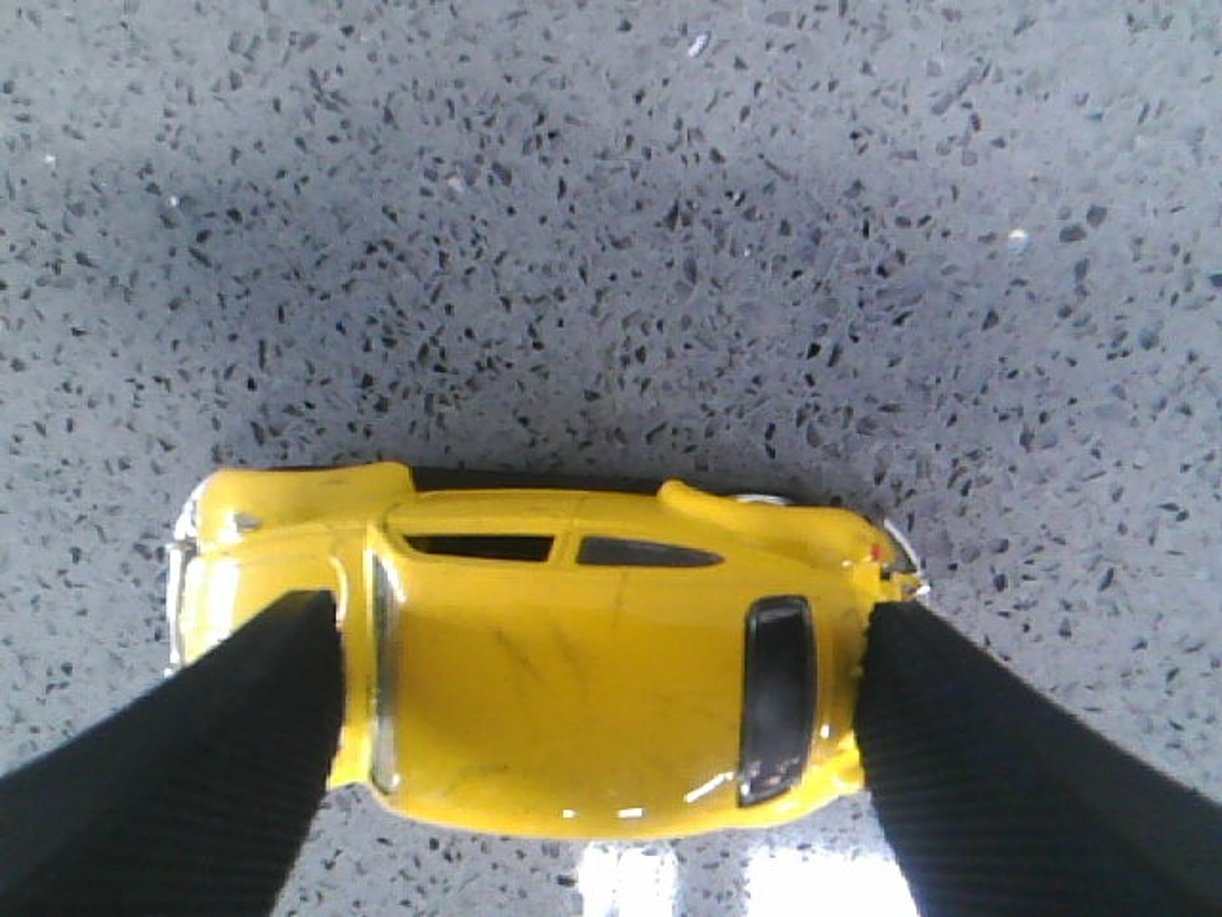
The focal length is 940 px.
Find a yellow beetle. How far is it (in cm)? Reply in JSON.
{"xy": [579, 663], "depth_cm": 11.2}
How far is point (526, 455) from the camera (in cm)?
15.1
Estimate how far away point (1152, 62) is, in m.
0.14
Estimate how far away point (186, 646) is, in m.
0.12
